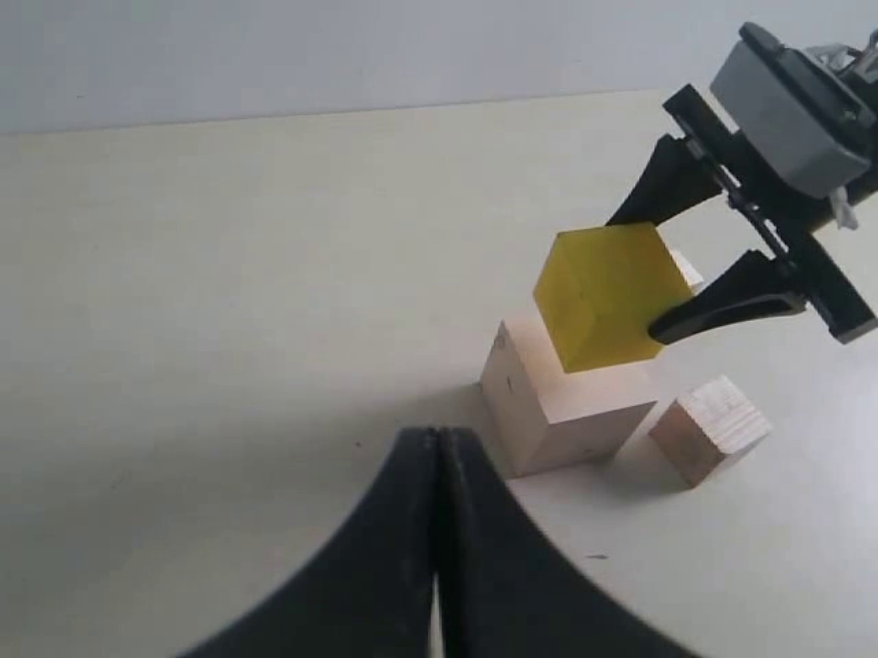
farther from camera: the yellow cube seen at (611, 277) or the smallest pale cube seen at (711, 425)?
The smallest pale cube
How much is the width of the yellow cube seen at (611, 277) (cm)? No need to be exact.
About 8cm
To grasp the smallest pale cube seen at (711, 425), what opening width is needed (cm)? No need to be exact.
About 7cm
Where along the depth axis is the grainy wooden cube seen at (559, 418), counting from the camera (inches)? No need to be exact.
About 16in
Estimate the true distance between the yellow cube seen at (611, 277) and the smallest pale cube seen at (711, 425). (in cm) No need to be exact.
About 16cm
